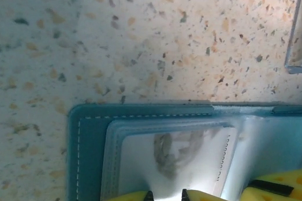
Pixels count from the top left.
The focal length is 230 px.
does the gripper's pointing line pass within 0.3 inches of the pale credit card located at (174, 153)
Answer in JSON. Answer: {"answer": false}
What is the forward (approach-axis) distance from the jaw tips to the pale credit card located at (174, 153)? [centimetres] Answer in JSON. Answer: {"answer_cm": 0.7}
